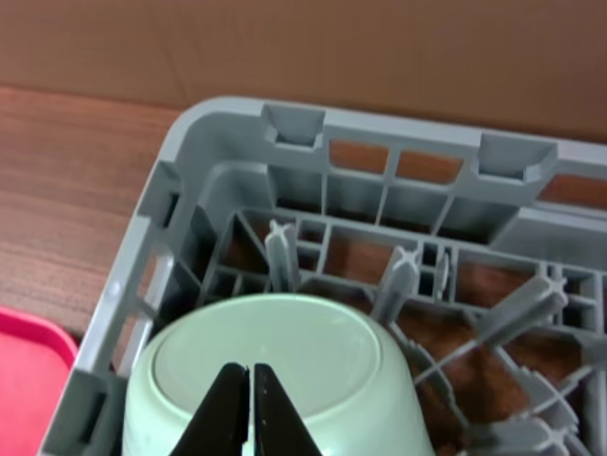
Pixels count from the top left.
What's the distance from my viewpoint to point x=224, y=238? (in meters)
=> 0.278
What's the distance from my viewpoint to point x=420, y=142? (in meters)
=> 0.210
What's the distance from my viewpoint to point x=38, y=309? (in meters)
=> 0.280
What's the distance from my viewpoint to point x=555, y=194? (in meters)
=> 0.233
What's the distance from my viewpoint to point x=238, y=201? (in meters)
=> 0.275
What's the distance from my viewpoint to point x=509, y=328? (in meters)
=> 0.229
